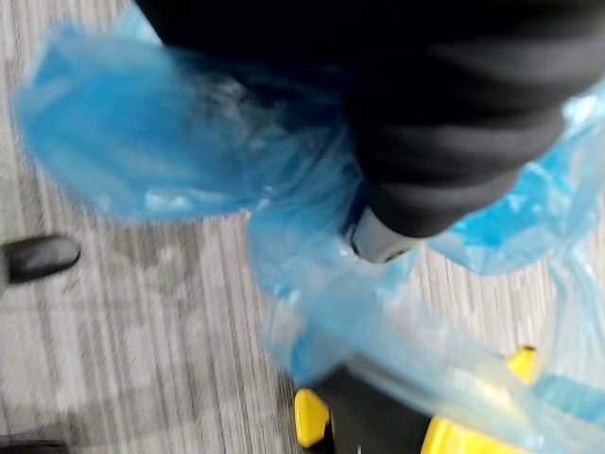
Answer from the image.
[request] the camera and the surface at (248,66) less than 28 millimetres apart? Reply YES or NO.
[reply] NO
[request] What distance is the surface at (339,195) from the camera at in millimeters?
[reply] 91 millimetres
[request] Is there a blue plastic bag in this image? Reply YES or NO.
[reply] YES
